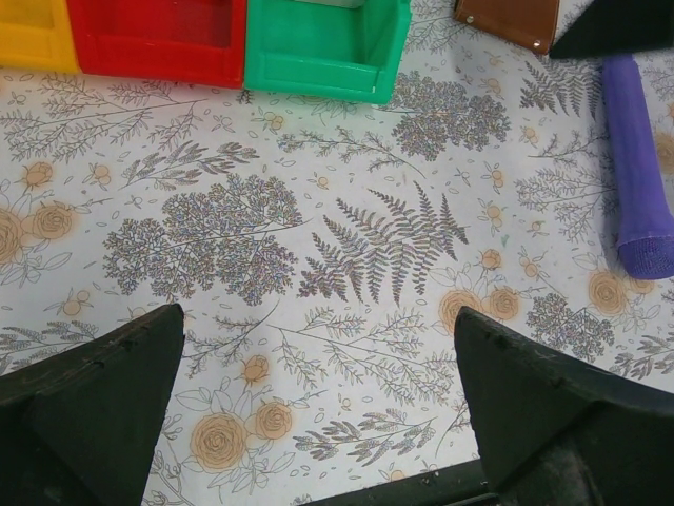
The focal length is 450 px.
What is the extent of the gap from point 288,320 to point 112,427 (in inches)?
9.90

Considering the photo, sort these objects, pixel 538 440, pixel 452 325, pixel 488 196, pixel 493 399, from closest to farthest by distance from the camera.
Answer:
1. pixel 538 440
2. pixel 493 399
3. pixel 452 325
4. pixel 488 196

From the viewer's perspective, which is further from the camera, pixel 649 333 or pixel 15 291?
pixel 649 333

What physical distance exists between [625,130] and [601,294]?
156 mm

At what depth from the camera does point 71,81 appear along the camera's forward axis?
35.4 centimetres

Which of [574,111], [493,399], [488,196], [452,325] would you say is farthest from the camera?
[574,111]

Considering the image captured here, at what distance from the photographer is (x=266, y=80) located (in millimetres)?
354

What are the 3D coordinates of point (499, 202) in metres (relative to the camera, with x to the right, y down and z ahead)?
(0.146, -0.045, 0.413)

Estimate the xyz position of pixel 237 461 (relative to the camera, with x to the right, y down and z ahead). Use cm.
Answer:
(-7.1, 14.8, 31.8)

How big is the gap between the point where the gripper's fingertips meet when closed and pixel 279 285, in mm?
208

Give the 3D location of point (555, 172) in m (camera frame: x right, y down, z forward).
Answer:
(0.207, -0.076, 0.434)

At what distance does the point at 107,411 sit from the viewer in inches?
3.74

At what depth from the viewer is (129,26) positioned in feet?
1.227

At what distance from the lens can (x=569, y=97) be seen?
18.06 inches

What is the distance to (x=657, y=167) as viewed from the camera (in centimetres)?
41.5

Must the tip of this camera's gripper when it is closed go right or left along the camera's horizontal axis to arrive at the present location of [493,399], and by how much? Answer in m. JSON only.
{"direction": "right", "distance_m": 0.046}

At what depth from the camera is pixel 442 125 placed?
0.419 meters

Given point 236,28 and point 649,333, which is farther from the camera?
point 649,333

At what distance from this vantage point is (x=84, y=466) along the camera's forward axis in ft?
0.281

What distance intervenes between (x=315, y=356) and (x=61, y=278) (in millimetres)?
195

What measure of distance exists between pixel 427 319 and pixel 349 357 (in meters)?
0.072

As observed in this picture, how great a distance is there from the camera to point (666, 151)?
470 mm

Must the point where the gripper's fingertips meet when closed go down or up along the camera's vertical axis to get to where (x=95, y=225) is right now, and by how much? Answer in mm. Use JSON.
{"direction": "up", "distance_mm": 41}

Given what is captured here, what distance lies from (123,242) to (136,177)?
0.174 ft

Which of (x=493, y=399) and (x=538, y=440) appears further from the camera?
(x=493, y=399)

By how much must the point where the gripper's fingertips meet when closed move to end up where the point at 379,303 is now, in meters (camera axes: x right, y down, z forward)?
(0.041, 0.020, 0.218)

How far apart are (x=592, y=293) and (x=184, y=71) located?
39.4cm
